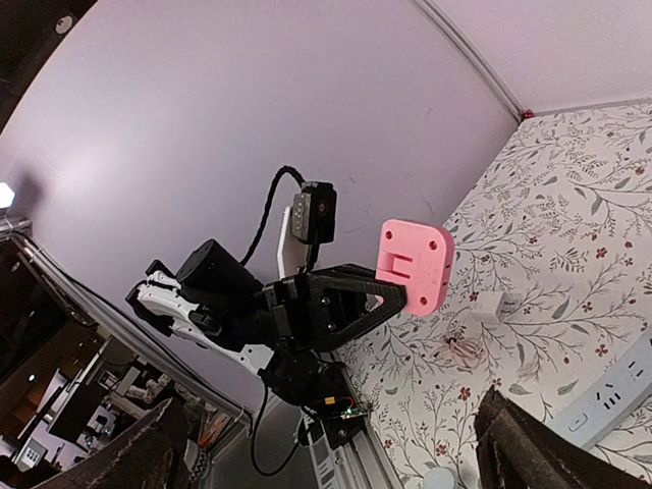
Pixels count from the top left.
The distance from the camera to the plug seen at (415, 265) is 23.7 centimeters.
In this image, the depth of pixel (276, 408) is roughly 72.7 centimeters.
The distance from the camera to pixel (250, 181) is 69.1 centimeters.
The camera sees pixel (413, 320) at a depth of 58.2 centimeters.
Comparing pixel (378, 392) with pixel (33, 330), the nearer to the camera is pixel (378, 392).
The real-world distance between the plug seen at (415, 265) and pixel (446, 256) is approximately 2.5 centimeters.
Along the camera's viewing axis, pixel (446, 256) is 22.2 centimeters out.
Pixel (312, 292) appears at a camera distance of 27.8 centimeters.
